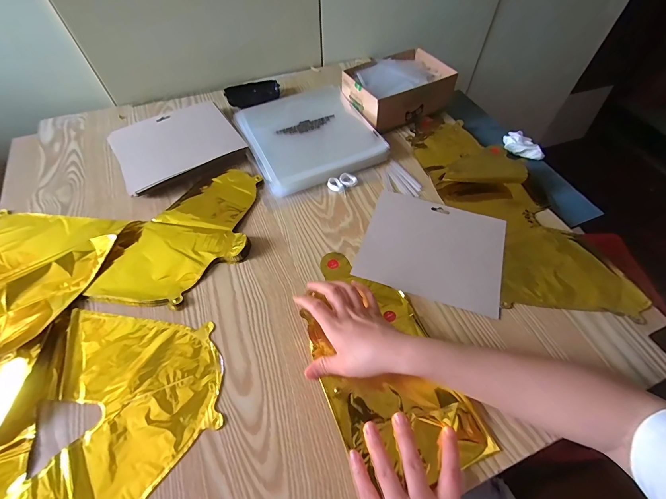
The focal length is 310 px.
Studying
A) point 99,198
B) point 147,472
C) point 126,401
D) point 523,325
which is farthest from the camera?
point 99,198

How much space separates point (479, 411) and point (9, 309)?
58.2 cm

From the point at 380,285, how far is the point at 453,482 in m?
0.217

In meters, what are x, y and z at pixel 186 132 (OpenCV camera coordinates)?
(-0.272, -0.218, 0.580)

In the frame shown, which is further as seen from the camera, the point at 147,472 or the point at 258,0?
the point at 258,0

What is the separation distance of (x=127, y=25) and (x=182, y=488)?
0.771 m

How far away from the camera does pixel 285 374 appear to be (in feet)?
1.174

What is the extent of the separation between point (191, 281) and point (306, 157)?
277mm

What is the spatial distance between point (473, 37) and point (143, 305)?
3.376 feet

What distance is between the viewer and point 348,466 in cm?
30.8

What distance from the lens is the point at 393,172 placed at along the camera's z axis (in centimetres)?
54.5

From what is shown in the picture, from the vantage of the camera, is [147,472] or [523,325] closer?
[147,472]

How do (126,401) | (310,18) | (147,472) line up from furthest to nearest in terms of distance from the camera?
(310,18), (126,401), (147,472)

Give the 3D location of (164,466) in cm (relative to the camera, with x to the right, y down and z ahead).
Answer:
(-17.0, 21.8, 31.4)

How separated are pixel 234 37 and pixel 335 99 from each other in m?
0.285

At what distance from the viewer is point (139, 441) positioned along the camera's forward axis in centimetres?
32.4

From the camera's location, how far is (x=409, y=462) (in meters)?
0.297

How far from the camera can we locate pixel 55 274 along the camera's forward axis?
42.9 centimetres

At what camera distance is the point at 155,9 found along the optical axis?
2.002ft

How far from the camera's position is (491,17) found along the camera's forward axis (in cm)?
84.4

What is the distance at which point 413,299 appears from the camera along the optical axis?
41.2 centimetres

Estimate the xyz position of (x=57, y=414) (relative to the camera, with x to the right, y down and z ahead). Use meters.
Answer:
(-0.299, 0.179, 0.339)

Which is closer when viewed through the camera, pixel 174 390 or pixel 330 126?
pixel 174 390
